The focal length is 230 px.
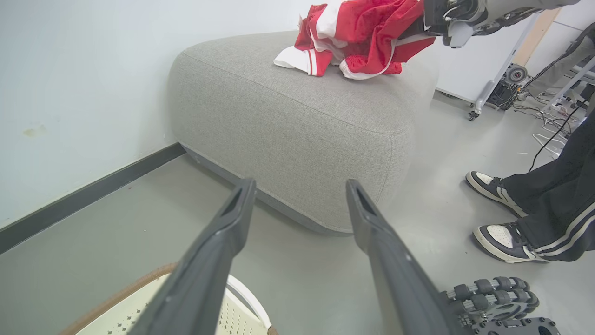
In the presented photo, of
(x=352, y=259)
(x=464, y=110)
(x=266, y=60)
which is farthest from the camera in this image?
(x=464, y=110)

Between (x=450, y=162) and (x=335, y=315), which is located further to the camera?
(x=450, y=162)

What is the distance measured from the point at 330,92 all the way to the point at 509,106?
1.999 m

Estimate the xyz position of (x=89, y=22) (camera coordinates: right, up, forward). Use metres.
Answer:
(-0.371, 0.276, 0.364)

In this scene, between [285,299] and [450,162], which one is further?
[450,162]

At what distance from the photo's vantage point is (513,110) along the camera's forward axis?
1739 mm

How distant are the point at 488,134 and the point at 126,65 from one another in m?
1.682

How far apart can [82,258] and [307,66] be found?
582 millimetres

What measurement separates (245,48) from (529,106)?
2.494 meters

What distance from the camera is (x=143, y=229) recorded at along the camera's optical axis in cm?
49.3

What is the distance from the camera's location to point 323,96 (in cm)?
38.7

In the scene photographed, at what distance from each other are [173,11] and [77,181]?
0.433 metres

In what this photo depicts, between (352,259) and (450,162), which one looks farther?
(450,162)

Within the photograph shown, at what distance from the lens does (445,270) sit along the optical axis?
1.827 ft

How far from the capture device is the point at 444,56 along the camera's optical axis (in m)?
1.350

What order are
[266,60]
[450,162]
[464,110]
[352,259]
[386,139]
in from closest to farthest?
[386,139] < [266,60] < [352,259] < [450,162] < [464,110]

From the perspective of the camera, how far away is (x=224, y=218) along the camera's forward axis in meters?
0.086

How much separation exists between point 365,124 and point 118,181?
0.606m

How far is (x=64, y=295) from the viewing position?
1.209 feet

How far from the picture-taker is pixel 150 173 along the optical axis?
61.4cm

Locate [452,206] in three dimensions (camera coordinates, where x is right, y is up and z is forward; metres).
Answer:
(0.514, -0.097, 0.744)

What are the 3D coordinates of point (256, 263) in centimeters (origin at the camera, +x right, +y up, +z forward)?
(-9.5, -18.8, 49.3)

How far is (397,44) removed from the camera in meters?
0.391
